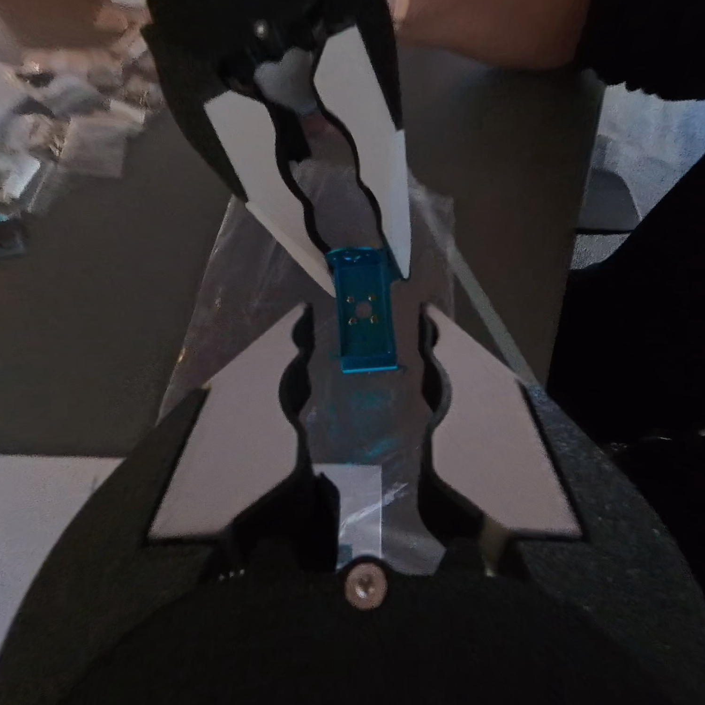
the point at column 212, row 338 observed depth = 25.0 centimeters
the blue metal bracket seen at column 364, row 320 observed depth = 16.2 centimeters
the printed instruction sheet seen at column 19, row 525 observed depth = 20.7 centimeters
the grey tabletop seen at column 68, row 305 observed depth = 25.2 centimeters
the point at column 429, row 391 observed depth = 10.8 centimeters
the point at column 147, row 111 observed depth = 31.5 centimeters
